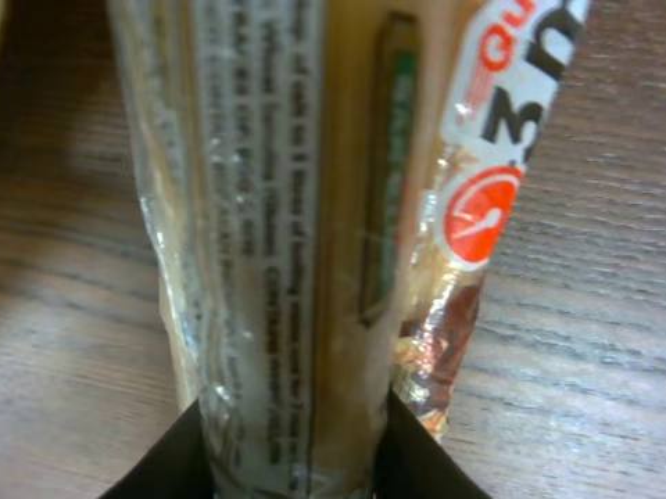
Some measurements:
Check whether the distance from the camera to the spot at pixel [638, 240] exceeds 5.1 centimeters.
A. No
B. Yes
B
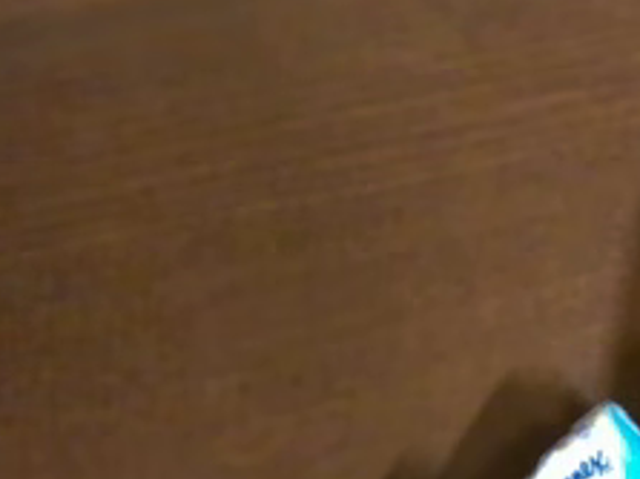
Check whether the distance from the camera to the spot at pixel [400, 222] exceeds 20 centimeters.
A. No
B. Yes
B
